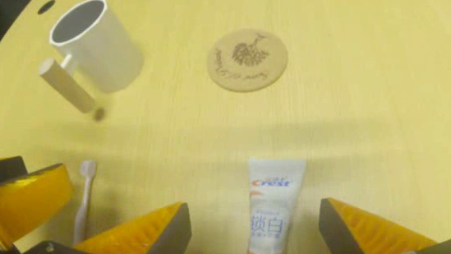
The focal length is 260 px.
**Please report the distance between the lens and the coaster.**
about 307 millimeters

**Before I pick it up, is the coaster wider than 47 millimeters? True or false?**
true

